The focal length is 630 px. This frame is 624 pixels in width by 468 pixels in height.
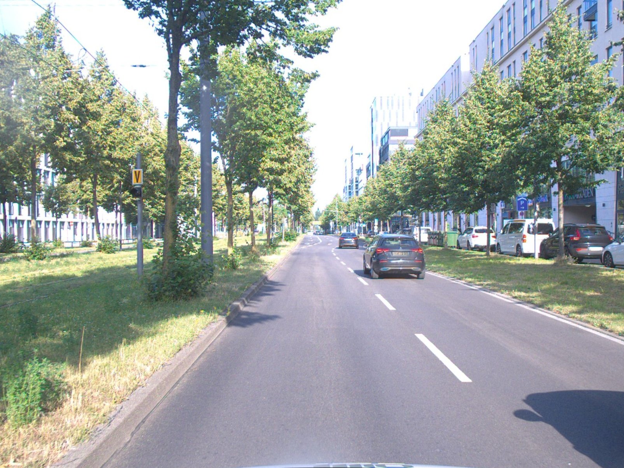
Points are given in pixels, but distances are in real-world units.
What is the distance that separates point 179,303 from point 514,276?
12.1m

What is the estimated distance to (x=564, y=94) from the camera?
20.7 metres

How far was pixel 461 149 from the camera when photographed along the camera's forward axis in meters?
30.2

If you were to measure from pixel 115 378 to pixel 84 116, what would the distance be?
29.5 m

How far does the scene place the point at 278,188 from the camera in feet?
135

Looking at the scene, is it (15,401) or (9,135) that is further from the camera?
(9,135)

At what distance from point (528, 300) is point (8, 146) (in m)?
23.6

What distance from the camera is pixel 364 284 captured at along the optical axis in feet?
61.2

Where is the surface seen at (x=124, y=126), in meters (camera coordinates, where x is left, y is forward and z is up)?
(12.00, 40.79, 6.61)

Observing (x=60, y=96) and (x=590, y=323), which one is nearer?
(x=590, y=323)

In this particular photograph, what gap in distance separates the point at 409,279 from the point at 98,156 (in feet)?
92.4

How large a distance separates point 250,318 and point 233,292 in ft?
8.73

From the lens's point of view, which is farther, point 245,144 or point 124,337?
point 245,144

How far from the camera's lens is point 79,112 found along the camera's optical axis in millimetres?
32749

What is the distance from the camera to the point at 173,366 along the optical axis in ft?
21.9

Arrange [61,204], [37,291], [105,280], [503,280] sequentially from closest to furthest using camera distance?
[37,291] < [503,280] < [105,280] < [61,204]

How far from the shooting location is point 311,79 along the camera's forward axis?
1305 cm

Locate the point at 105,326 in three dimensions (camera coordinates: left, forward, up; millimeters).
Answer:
(3138, 9690, -1346)

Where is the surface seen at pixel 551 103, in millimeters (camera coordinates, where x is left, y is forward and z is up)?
(-8418, 21893, 4357)

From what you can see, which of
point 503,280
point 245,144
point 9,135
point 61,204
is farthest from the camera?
point 61,204

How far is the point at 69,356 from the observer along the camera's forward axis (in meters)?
7.30

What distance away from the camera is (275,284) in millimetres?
18995

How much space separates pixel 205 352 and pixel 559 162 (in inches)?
720
